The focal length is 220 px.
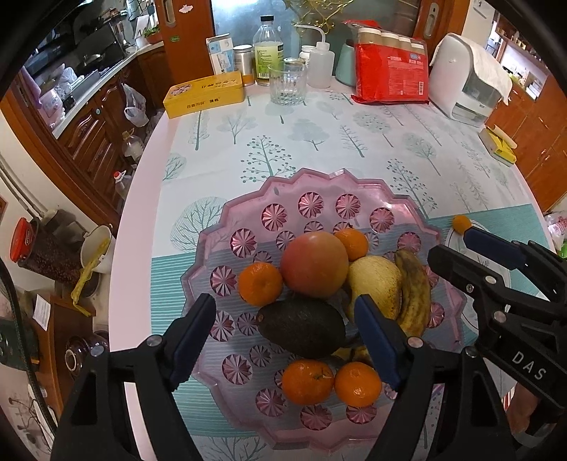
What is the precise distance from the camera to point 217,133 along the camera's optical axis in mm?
360

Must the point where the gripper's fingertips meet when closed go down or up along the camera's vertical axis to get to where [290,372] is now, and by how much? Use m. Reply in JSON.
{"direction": "down", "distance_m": 0.074}

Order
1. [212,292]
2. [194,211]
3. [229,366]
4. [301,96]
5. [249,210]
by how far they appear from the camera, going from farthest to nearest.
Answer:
[301,96]
[194,211]
[249,210]
[212,292]
[229,366]

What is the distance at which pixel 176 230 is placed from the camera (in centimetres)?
27.2

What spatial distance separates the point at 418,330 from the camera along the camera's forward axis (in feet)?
0.535

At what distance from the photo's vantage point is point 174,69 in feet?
1.412

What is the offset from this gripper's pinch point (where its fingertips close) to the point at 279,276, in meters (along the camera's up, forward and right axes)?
(0.003, 0.065, -0.003)

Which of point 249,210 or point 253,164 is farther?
point 253,164

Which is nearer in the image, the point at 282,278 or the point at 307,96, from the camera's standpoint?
the point at 282,278

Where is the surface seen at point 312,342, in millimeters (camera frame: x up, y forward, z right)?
(-87, 171, 26)

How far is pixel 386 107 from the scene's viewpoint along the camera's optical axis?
1.411ft

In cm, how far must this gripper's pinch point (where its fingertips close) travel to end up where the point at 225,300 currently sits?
8.6

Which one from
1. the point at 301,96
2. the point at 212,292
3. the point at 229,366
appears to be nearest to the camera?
the point at 229,366

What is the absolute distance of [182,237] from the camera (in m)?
0.267

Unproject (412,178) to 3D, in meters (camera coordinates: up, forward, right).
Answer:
(0.109, 0.321, 0.227)

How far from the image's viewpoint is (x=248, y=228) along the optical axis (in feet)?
0.720

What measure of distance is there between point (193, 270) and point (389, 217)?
212 mm

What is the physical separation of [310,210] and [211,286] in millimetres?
132

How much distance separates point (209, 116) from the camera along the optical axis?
389mm

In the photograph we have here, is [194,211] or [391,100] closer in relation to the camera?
[194,211]

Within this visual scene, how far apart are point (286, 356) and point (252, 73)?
0.592 meters

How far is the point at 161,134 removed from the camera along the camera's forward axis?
0.372 m

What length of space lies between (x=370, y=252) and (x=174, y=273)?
238 mm

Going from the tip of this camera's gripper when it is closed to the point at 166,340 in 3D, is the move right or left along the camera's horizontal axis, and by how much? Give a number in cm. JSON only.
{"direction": "left", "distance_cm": 4.7}

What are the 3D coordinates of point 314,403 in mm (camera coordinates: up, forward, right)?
(-135, 143, 27)

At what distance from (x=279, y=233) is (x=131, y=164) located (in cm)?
155.4

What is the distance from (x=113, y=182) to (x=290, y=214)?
1.362 meters
